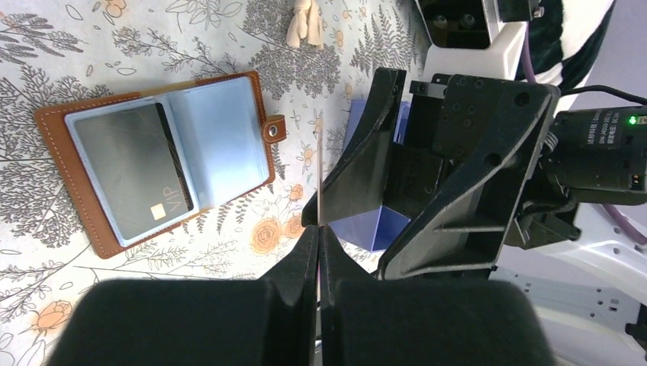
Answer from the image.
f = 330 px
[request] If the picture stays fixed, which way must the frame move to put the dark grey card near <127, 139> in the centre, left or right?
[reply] left
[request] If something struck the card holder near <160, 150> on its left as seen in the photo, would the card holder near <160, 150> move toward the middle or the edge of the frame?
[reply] the middle
